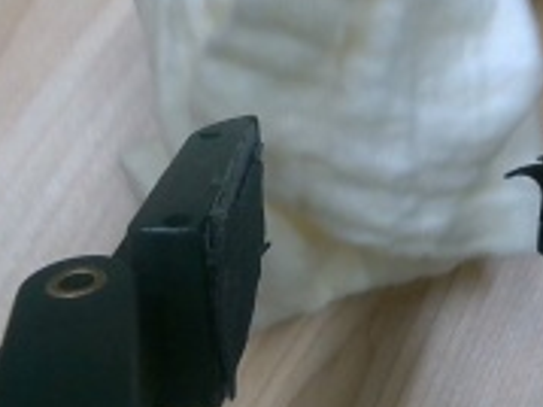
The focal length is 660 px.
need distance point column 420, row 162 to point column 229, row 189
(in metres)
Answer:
The distance is about 0.031 metres.
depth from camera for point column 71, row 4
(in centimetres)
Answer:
That's 16.4 centimetres.
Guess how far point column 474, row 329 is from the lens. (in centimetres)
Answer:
Point column 474, row 329 sits about 13.5 centimetres away.
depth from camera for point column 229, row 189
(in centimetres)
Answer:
Close to 8.3 centimetres.
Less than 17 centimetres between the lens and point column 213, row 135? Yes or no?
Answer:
Yes
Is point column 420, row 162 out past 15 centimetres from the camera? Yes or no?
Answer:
No
